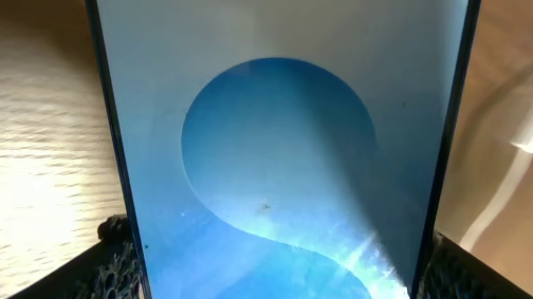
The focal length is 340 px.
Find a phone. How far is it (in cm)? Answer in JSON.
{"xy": [283, 44], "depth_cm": 6.7}
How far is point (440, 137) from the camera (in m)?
0.074
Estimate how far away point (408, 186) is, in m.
0.077
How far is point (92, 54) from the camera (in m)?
0.117
